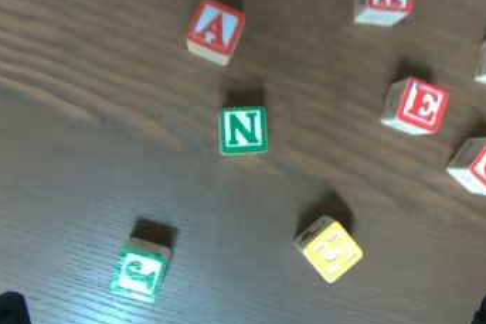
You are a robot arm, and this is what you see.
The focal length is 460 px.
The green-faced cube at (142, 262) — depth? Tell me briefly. The camera sees the green-faced cube at (142, 262) at a depth of 29.0 centimetres.
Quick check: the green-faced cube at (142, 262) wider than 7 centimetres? nope
